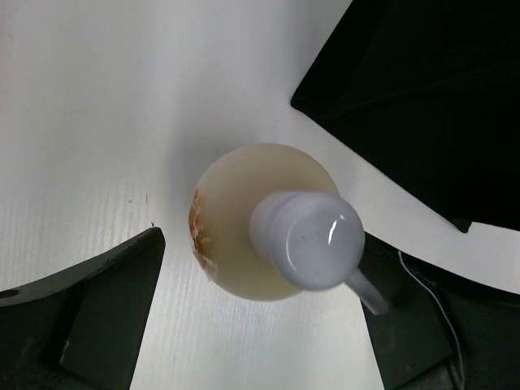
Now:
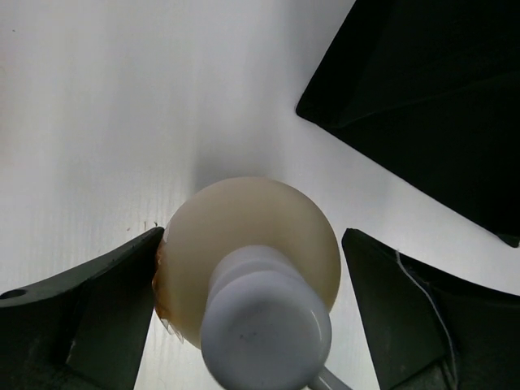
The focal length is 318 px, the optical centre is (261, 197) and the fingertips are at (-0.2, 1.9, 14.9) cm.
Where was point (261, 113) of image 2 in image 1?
[259, 103]
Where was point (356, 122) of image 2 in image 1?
[347, 113]
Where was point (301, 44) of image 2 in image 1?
[297, 43]
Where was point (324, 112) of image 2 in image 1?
[317, 104]
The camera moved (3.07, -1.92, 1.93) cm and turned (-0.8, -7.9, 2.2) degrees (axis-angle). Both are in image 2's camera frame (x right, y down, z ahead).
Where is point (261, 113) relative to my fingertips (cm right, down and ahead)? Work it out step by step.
Same point in image 1: (259, 103)
Lens distortion: small
With the camera's turn undone = (259, 103) rotated by (0.8, 7.9, -2.2) degrees = (299, 97)
Parallax in x = 299 - 261 = 38 px
Pixels from centre = 299 - 261 = 38 px
Depth = (focal length * move right - pixels from centre * move ahead) / parallax = (318 * 3.07 - 38 * 1.93) / 38 = (976.26 - 73.34) / 38 = 902.92 / 38 = 23.8 cm
Right of the camera = (x - centre x) * depth / focal length = (261 - 261) * 23.8 / 318 = 0.0 cm
Down from the camera = (y - centre y) * depth / focal length = (113 - 197) * 23.8 / 318 = -6.3 cm
Offset = (right, down, depth) - fingertips = (0.0, -6.3, 23.8) - (-0.2, 1.9, 14.9) = (0.2, -8.2, 8.9) cm
Would closing now pinch that exact spot? no
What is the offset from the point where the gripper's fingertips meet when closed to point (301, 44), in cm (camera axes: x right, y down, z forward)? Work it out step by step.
Same point in image 1: (297, 43)
Lens distortion: small
With the camera's turn undone = (297, 43) rotated by (0.8, 7.9, -2.2) degrees = (337, 31)
Parallax in x = 337 - 301 = 36 px
Pixels from centre = 337 - 261 = 76 px
Depth = (focal length * move right - pixels from centre * move ahead) / parallax = (318 * 3.07 - 76 * 1.93) / 36 = (976.26 - 146.68) / 36 = 829.58 / 36 = 23.0 cm
Right of the camera = (x - centre x) * depth / focal length = (301 - 261) * 23.0 / 318 = 2.9 cm
Down from the camera = (y - centre y) * depth / focal length = (44 - 197) * 23.0 / 318 = -11.1 cm
Offset = (right, down, depth) - fingertips = (2.9, -11.1, 23.0) - (-0.2, 1.9, 14.9) = (3.1, -13.0, 8.1) cm
Would closing now pinch that exact spot? no
